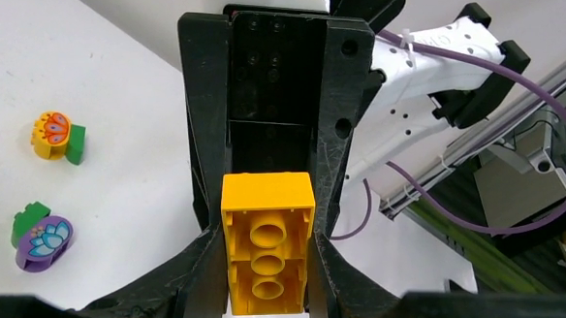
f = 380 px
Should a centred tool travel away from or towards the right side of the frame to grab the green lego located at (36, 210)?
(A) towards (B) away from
(B)
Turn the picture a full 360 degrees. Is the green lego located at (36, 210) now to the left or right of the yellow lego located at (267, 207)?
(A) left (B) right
(A)
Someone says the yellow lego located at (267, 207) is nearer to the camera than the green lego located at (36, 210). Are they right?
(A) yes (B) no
(A)
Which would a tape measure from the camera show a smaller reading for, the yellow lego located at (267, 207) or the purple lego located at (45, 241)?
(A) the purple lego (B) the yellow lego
(B)
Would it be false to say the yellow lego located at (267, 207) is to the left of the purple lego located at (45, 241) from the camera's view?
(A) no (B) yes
(B)
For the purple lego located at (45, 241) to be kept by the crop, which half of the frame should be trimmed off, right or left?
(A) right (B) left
(A)
